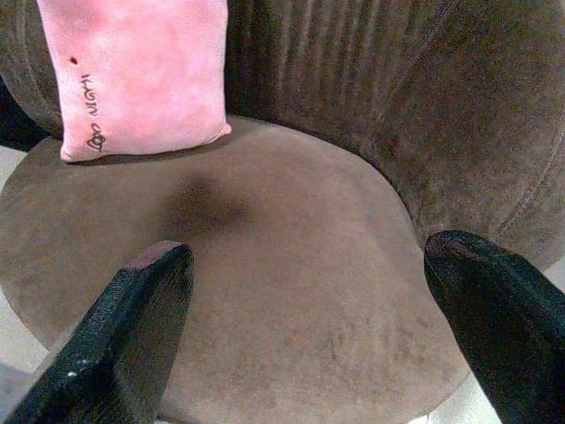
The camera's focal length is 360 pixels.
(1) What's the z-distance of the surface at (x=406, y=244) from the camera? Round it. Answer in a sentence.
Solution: In this image, the depth of the surface at (x=406, y=244) is roughly 53 centimeters.
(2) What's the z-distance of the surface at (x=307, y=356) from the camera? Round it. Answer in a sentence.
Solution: In this image, the depth of the surface at (x=307, y=356) is roughly 40 centimeters.
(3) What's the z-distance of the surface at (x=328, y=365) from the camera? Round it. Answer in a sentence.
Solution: In this image, the depth of the surface at (x=328, y=365) is roughly 40 centimeters.
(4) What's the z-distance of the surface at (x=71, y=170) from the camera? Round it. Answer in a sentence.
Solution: In this image, the depth of the surface at (x=71, y=170) is roughly 55 centimeters.
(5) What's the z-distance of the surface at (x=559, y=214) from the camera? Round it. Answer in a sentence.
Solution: In this image, the depth of the surface at (x=559, y=214) is roughly 36 centimeters.
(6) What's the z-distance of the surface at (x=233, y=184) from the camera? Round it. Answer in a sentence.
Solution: In this image, the depth of the surface at (x=233, y=184) is roughly 55 centimeters.
